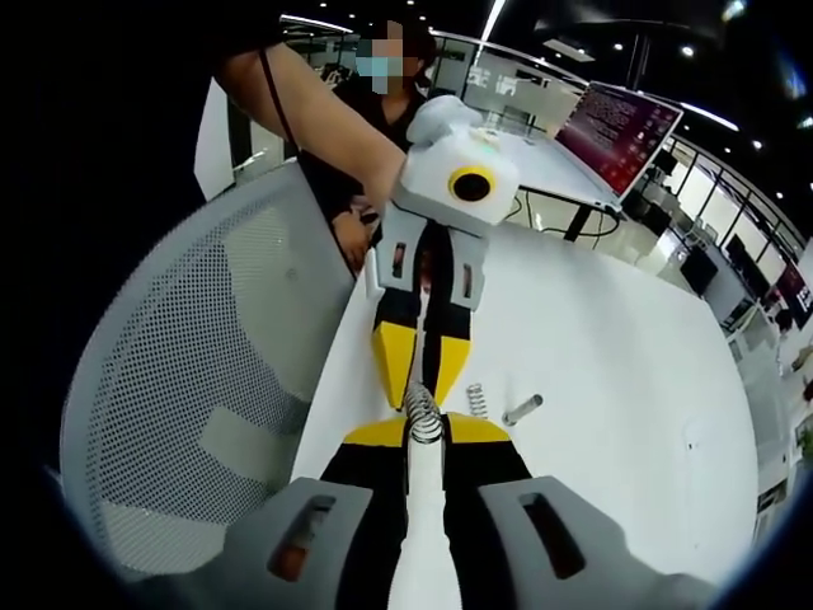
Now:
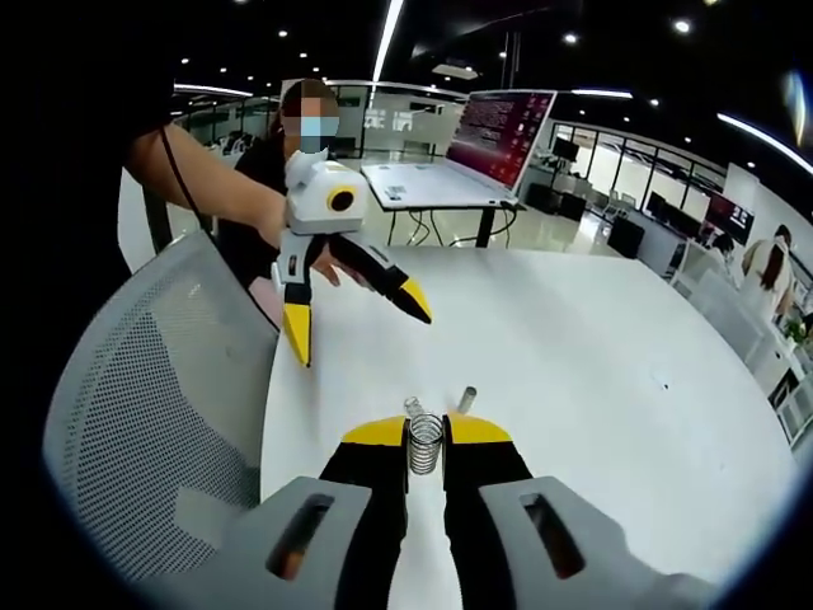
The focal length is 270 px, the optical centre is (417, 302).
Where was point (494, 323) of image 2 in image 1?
[569, 328]
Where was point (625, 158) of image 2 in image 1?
[718, 188]
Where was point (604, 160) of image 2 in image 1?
[697, 183]
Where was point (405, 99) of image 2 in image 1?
[512, 65]
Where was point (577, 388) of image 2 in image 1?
[621, 419]
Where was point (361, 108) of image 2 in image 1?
[465, 64]
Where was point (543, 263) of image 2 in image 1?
[623, 277]
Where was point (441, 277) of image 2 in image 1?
[528, 263]
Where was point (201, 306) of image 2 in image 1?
[279, 244]
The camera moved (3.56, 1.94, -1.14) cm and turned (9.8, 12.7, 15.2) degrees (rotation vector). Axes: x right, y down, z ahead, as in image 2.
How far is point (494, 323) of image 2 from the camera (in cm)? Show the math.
Same point in image 1: (569, 328)
Lens distortion: too large to triangulate
Depth by eye ≈ 40.7 cm
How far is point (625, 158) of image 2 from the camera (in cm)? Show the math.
Same point in image 1: (718, 188)
Lens distortion: too large to triangulate
Depth by eye ≈ 374.5 cm
